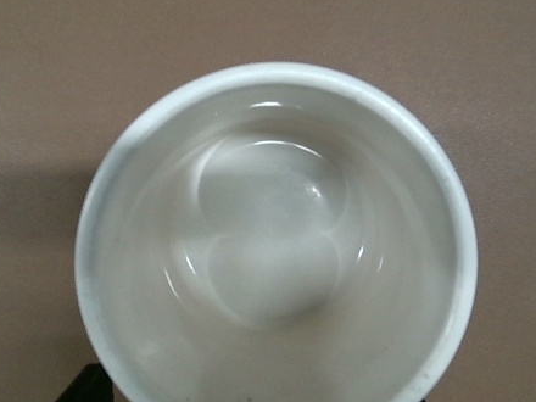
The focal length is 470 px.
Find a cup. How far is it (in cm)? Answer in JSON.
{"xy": [278, 244], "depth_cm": 19.0}
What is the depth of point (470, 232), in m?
0.120
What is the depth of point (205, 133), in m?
0.162
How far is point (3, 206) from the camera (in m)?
0.192
